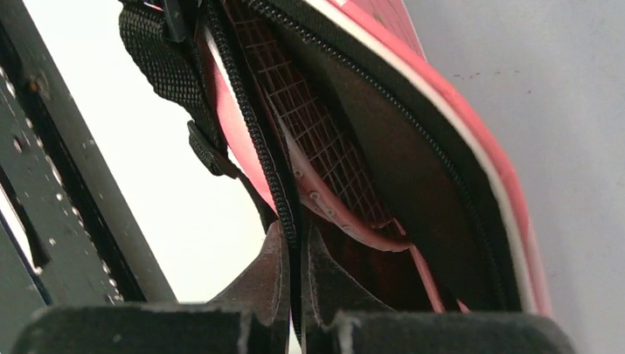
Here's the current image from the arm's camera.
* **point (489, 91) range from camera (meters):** 0.30
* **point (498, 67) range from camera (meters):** 0.30
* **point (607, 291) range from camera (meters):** 0.31
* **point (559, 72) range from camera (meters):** 0.30
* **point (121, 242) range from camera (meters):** 0.31
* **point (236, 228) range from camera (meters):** 0.31
